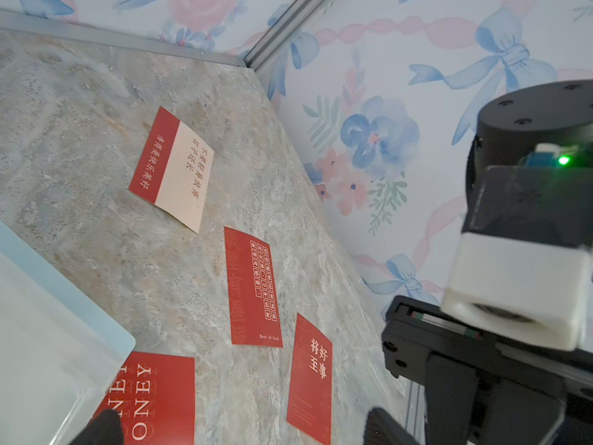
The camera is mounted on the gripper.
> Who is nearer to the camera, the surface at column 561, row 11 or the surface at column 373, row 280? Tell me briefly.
The surface at column 561, row 11 is closest.
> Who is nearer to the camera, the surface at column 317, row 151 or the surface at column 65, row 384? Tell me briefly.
The surface at column 65, row 384 is closest.
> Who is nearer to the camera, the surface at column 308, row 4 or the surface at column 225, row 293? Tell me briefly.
The surface at column 225, row 293 is closest.
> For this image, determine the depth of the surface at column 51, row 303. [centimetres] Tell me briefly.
Somewhere near 20.6 cm.
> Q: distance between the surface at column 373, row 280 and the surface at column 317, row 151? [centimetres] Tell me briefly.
Approximately 30.3 cm.
